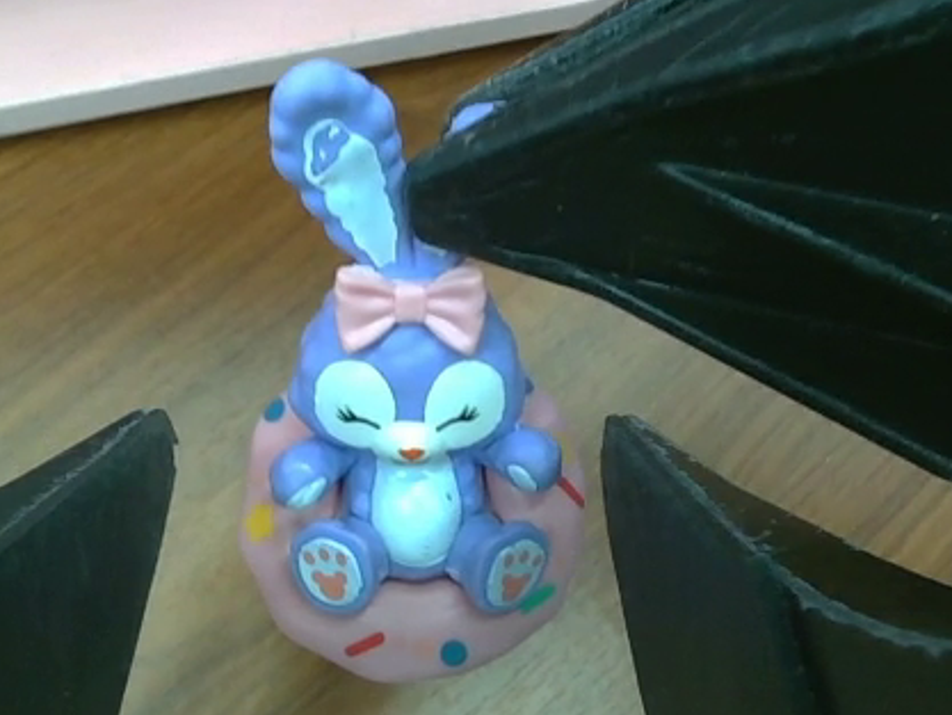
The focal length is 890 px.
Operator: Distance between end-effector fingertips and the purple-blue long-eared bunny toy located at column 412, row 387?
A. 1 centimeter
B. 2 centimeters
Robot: B
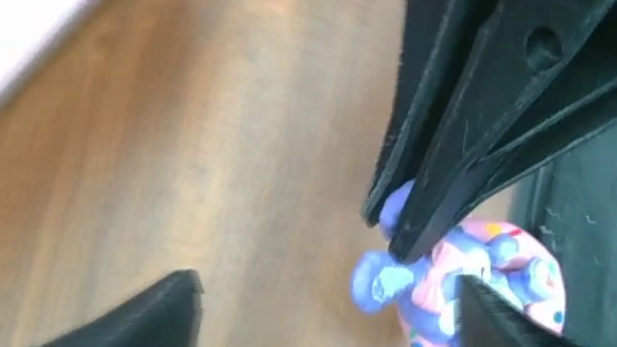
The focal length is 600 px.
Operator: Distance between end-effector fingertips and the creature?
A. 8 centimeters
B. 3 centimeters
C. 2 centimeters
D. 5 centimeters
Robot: A
